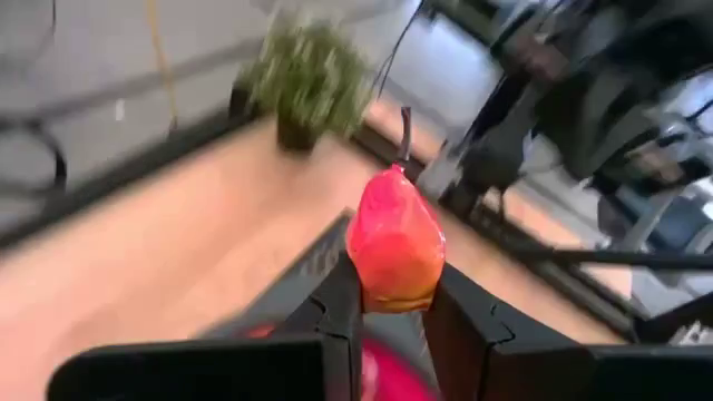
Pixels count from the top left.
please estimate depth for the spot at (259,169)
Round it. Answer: Around 58 cm
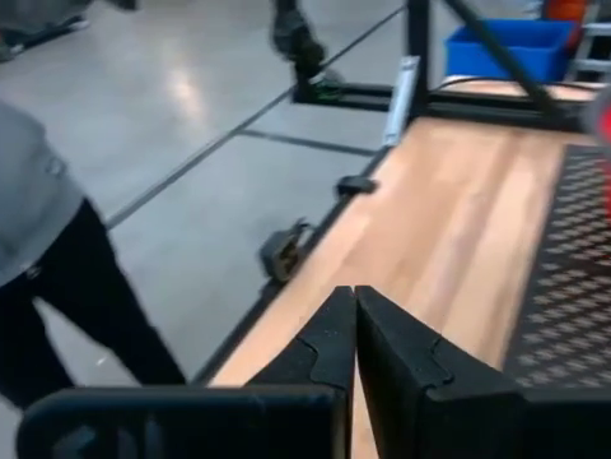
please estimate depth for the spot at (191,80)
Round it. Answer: Around 381 cm
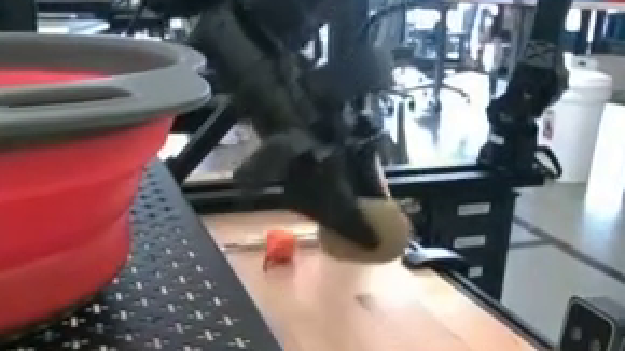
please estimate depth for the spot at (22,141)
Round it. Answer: Around 16 cm
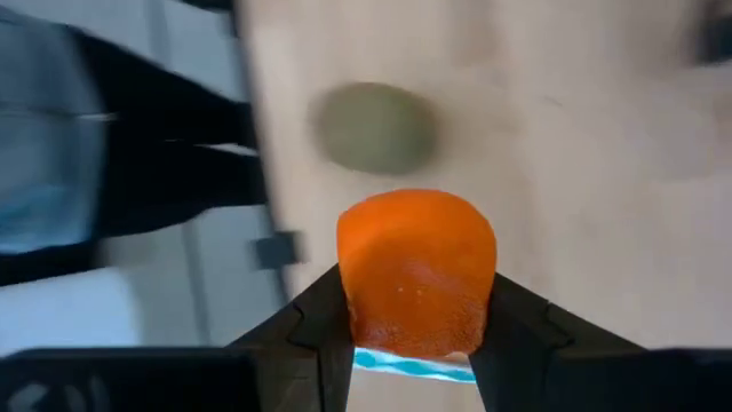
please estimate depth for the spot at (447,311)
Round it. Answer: Around 8 cm
